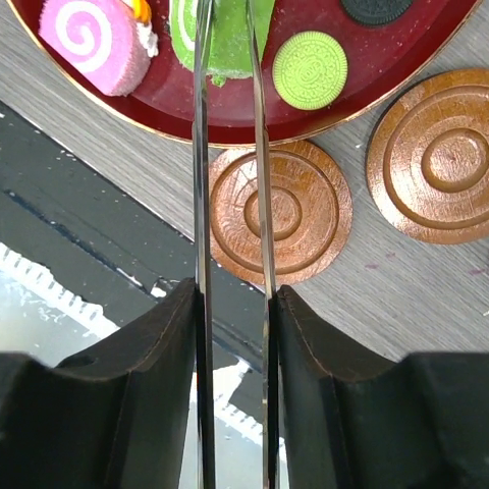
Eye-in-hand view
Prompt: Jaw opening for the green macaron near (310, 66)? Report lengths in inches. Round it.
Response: approximately 2 inches

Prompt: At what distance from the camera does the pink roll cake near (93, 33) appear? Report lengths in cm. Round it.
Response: approximately 22 centimeters

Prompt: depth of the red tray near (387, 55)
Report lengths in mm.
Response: approximately 238 millimeters

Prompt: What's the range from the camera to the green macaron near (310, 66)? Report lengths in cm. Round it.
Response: approximately 24 centimeters

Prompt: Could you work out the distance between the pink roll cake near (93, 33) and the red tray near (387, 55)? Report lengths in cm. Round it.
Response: approximately 17 centimeters

